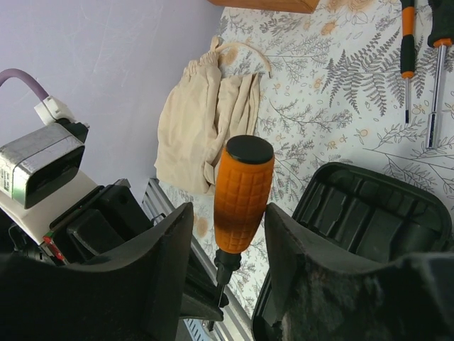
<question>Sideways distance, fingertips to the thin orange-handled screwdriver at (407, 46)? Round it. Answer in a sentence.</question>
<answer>Centering the tool tip on the thin orange-handled screwdriver at (407, 46) calls for a sideways translation of 0.19 meters right.</answer>
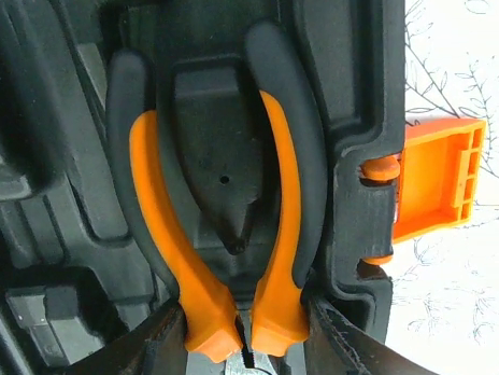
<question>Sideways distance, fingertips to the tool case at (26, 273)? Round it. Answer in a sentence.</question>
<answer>Centering the tool tip on the tool case at (26, 273) calls for a sideways translation of 0.08 meters left.</answer>
